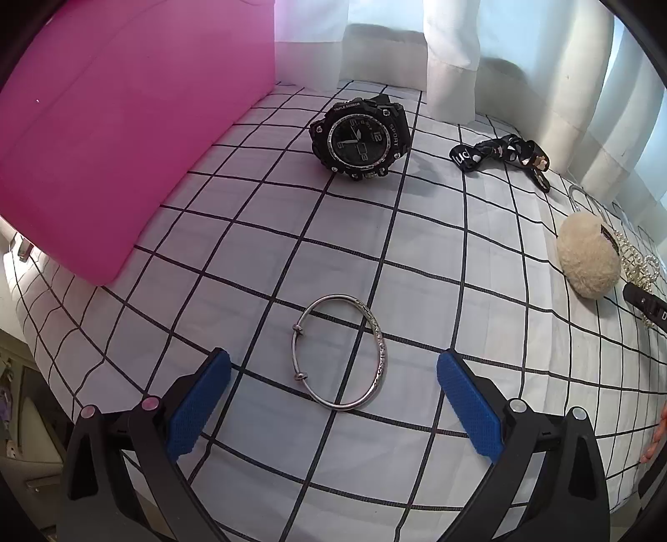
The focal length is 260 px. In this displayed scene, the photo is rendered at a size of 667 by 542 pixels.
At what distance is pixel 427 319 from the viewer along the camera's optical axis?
119mm

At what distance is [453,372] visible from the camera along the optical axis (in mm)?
90

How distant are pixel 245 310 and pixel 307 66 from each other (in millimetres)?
283

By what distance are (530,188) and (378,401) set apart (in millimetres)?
221

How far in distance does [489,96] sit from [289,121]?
0.259m

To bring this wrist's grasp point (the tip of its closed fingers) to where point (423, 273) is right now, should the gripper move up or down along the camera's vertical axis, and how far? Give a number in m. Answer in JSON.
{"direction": "up", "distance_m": 0.037}

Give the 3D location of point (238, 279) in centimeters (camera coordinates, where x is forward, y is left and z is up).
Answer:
(13.1, 5.1, -0.1)

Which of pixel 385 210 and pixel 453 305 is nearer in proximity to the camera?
pixel 453 305

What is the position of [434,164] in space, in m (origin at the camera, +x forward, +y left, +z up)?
(0.176, -0.079, 0.089)

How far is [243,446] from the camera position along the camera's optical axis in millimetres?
91

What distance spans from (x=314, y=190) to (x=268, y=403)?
129 millimetres

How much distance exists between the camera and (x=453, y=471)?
0.270 ft

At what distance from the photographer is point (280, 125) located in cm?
20.5

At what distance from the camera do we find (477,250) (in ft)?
0.452

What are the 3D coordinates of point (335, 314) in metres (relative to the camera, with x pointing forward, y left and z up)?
(0.122, -0.001, -0.018)

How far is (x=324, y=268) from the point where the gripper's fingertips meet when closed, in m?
0.040

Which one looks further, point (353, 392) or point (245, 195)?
point (245, 195)

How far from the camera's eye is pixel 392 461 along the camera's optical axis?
8.8cm

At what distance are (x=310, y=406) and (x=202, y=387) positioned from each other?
4.7 cm

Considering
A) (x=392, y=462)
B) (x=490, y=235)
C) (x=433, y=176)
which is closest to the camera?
(x=392, y=462)

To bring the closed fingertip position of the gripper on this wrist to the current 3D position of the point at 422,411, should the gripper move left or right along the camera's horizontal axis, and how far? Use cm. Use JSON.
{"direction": "right", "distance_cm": 4.1}

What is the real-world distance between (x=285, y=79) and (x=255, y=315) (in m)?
0.311

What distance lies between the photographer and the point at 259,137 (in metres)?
0.196

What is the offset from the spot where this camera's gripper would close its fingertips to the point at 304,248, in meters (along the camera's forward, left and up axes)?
(0.009, 0.016, 0.051)

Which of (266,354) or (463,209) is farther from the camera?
(463,209)

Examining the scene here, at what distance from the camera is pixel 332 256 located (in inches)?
5.39

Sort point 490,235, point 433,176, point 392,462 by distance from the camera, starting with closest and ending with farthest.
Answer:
point 392,462, point 490,235, point 433,176
